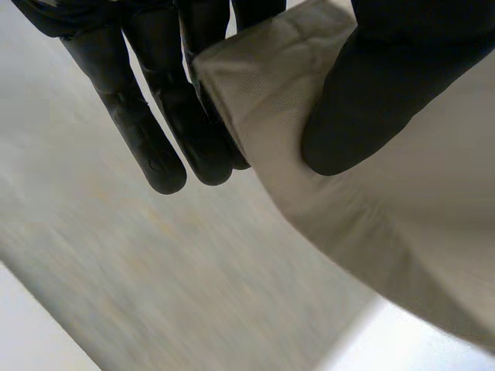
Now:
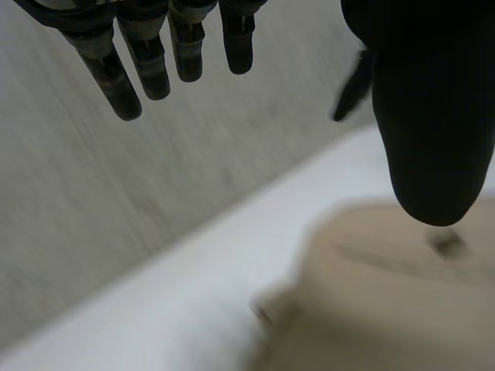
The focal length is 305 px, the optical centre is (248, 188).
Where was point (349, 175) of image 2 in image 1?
out of view
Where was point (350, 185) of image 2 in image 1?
out of view
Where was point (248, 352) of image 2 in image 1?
out of view
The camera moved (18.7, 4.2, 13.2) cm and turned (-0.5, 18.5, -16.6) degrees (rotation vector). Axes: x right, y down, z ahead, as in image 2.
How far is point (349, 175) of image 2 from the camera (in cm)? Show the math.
Same point in image 1: out of view, so can't triangulate
Estimated depth ≈ 68.0 cm
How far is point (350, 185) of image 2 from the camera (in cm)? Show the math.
Same point in image 1: out of view, so can't triangulate
Estimated depth ≈ 62.2 cm
